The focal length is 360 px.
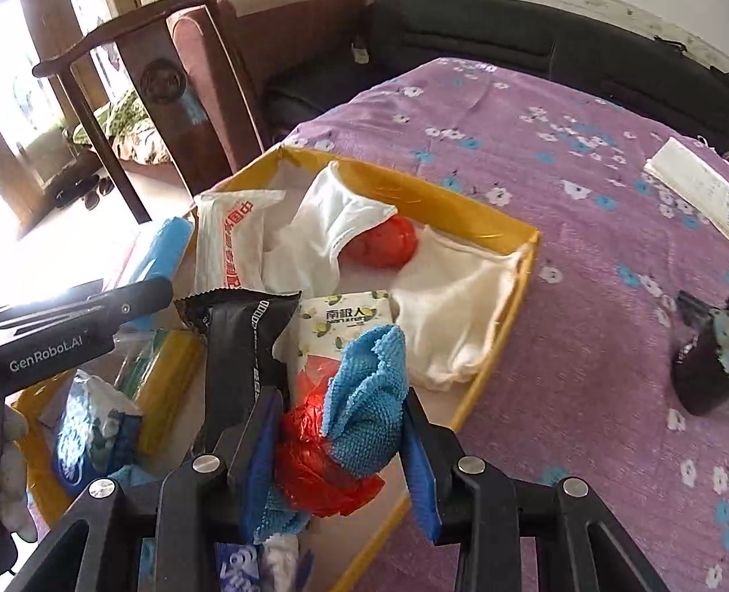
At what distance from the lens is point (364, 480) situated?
0.096 m

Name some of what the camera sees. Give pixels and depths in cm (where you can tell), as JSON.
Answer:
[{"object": "white remote", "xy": [701, 197]}, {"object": "purple flowered cover", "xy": [603, 261], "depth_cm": 24.1}, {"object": "black wrapper", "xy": [242, 362], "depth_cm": 16.5}, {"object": "tissue pack", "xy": [347, 314], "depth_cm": 19.7}, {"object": "red plastic bag", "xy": [316, 460], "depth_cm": 9.2}, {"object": "red ball", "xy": [380, 242], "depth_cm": 22.9}]

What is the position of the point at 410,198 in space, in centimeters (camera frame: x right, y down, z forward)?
(3.4, -7.2, 25.6)

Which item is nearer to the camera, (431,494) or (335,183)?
(431,494)

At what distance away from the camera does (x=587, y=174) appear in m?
0.320

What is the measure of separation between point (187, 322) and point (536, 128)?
449mm

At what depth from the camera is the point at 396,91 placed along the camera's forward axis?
449mm

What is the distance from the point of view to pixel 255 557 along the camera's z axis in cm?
11.8

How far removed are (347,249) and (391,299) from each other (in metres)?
0.048

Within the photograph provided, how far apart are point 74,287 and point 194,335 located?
0.287 feet

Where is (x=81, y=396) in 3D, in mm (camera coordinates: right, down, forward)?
(-158, 56, 149)

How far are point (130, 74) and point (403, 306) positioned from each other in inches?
28.94

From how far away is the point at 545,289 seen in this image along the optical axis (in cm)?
23.4

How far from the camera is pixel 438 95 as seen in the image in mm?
444

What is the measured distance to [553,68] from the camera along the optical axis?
99.9cm

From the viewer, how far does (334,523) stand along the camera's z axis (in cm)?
14.9

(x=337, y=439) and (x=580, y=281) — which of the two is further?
(x=580, y=281)
